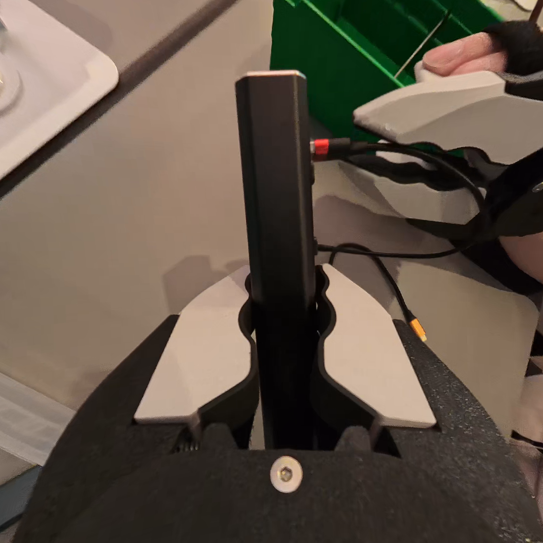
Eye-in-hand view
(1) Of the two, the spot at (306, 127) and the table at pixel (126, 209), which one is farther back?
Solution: The table at pixel (126, 209), it's more distant.
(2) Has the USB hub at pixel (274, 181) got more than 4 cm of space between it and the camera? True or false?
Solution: true
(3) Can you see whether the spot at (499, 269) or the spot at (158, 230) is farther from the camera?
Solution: The spot at (499, 269) is more distant.
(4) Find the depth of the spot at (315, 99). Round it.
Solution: Looks like 33 cm.
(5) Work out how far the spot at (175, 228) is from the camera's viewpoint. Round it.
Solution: I'd say 28 cm.
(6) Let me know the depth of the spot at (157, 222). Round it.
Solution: It's 28 cm away.
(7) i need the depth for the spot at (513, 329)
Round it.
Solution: The camera is 33 cm from the spot at (513, 329).
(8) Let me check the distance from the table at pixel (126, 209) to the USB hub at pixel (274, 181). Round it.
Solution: 24 cm
